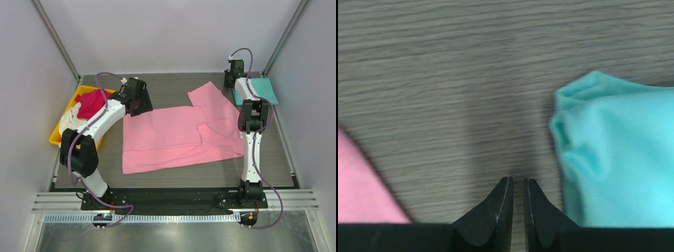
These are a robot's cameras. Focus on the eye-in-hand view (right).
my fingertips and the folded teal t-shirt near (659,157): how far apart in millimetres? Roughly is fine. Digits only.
70

